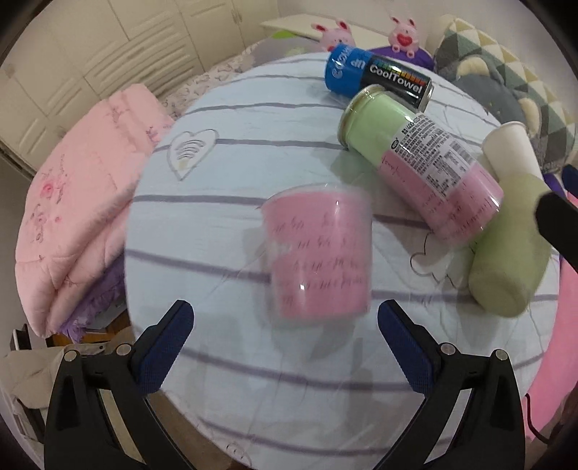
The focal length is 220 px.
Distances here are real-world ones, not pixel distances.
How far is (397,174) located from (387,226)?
4.3 centimetres

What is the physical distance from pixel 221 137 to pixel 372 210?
164mm

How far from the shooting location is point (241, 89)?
0.239 meters

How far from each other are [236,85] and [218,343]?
0.981 feet

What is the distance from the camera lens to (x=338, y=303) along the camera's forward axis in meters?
0.102

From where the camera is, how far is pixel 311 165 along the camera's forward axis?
185 millimetres

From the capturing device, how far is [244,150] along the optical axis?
19.9cm

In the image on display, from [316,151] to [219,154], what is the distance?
0.093 metres

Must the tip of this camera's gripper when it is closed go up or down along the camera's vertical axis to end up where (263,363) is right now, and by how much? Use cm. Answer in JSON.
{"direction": "down", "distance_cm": 5.2}

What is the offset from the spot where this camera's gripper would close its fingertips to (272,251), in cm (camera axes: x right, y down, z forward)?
(-0.6, -2.8, -1.1)

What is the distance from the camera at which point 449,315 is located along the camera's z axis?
128 millimetres

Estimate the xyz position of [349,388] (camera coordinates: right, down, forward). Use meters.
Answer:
(0.045, 0.103, 0.122)

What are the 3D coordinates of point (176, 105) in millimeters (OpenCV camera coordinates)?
(-574, -706, 941)

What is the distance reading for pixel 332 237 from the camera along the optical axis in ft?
0.350

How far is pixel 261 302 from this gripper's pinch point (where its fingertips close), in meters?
0.027

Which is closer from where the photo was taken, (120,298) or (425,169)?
(425,169)

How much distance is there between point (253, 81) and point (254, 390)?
1.105 ft

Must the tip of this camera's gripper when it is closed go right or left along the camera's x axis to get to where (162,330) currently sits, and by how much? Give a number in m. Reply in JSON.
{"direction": "left", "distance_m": 0.051}

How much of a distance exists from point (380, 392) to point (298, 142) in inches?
8.61

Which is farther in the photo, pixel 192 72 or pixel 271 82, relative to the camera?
pixel 192 72

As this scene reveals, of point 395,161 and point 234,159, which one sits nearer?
point 395,161

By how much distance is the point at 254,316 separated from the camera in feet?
0.484

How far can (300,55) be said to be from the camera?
0.875 feet

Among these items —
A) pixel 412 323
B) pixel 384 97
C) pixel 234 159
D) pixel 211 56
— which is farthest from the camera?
pixel 211 56

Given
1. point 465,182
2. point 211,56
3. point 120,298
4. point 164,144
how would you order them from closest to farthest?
1. point 465,182
2. point 164,144
3. point 120,298
4. point 211,56

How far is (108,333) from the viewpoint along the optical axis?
2.776ft

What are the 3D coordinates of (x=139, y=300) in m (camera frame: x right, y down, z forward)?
(-0.128, 0.055, 0.162)
